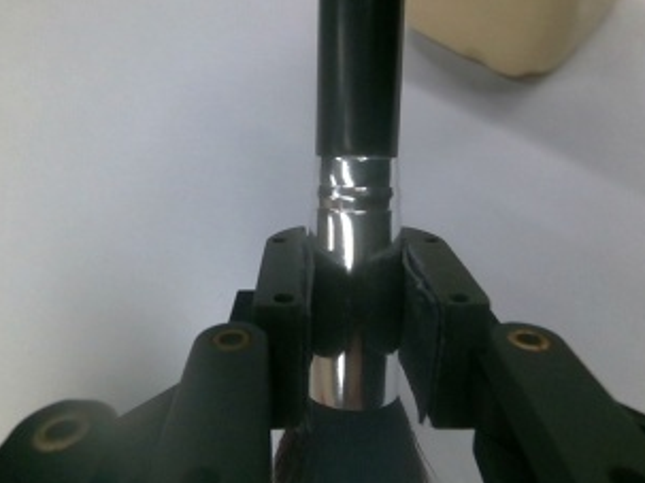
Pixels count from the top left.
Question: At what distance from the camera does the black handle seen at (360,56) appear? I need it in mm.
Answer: Around 70 mm.

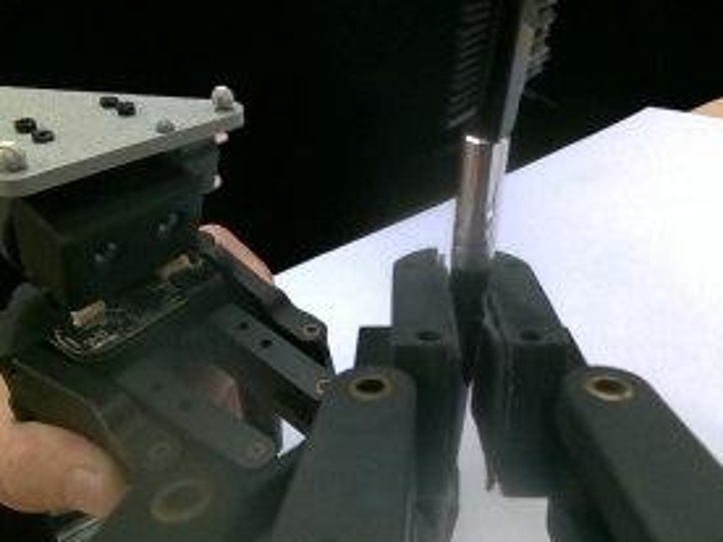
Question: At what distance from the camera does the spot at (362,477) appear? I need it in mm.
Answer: Around 54 mm.

